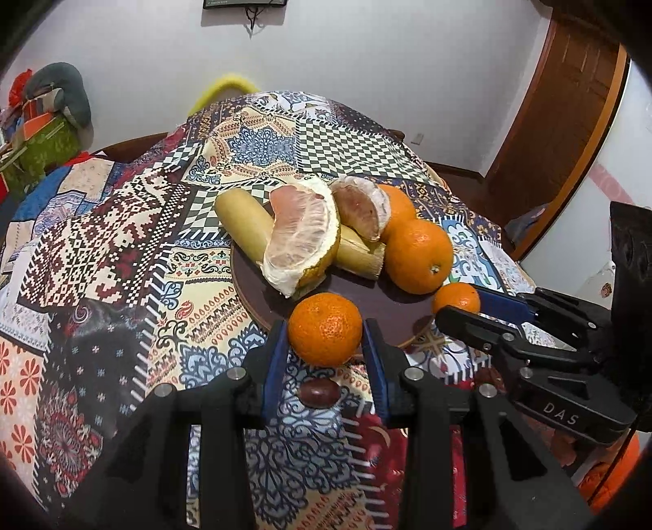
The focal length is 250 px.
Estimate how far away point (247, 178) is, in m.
0.31
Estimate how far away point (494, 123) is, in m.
1.52
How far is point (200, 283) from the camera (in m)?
0.18
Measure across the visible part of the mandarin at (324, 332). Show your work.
Real size ≈ 3.6 cm
Opposite edges: (321, 367), (328, 292)
Apparent size = sqrt((328 - 321)^2 + (367 - 292)^2) = 75 px
